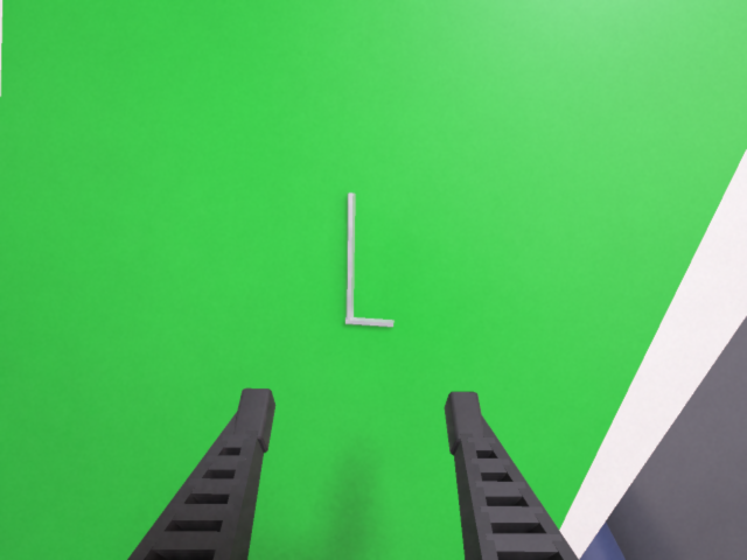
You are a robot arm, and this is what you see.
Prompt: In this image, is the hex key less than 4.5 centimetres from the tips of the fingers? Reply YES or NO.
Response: NO

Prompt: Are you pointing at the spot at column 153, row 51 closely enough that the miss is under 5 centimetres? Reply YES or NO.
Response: NO

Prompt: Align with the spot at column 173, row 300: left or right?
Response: Going by the photo, left.

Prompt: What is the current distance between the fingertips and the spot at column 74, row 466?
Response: About 23.6 centimetres straight-line.

